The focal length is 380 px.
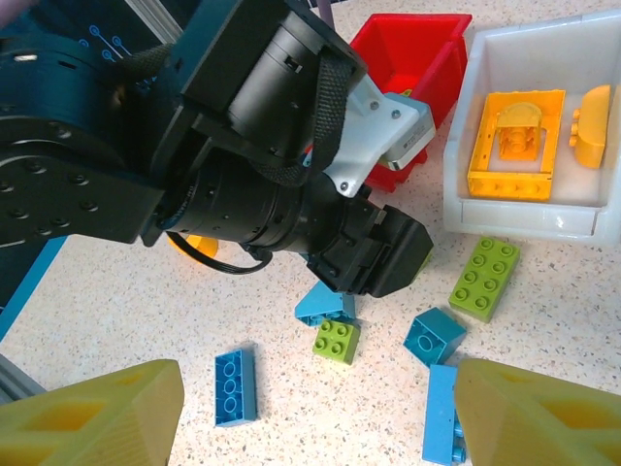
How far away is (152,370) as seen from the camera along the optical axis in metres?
0.082

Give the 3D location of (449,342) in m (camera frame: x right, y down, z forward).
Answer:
(0.102, 0.078, 0.281)

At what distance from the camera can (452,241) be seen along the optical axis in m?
0.347

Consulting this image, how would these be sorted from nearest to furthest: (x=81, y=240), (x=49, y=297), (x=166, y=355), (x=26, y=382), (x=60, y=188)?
(x=60, y=188) < (x=166, y=355) < (x=26, y=382) < (x=49, y=297) < (x=81, y=240)

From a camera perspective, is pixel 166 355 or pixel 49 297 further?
pixel 49 297

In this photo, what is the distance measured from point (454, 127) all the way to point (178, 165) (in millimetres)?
231

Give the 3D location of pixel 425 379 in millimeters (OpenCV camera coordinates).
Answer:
(91, 114, 303)

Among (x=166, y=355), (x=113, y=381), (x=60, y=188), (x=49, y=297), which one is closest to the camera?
(x=113, y=381)

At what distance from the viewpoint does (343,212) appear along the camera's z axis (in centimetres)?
24.5

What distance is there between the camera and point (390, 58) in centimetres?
45.8

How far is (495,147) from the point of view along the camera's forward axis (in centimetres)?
36.1

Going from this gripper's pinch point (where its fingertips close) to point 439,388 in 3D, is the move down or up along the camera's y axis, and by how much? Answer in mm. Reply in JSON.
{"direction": "down", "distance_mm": 73}

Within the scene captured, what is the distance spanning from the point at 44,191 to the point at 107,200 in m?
0.021

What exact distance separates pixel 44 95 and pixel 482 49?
34.1cm

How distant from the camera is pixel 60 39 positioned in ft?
0.521

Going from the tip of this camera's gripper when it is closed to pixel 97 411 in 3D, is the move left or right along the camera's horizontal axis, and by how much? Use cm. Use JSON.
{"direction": "left", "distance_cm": 4.0}

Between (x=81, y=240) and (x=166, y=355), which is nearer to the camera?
(x=166, y=355)

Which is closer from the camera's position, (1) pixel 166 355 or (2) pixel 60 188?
(2) pixel 60 188

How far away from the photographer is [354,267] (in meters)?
0.239

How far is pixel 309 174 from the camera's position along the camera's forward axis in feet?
0.604

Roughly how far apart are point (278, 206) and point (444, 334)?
6.62 inches

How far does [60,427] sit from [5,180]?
3.82 inches

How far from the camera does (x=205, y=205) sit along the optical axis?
0.182m

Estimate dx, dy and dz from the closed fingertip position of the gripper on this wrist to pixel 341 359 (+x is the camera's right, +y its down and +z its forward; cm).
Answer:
(2.3, 6.9, 22.8)

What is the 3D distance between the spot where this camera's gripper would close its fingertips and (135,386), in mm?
41

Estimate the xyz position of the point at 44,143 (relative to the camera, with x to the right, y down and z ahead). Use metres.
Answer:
(-0.092, -0.032, 0.129)

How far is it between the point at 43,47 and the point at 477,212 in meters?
0.292
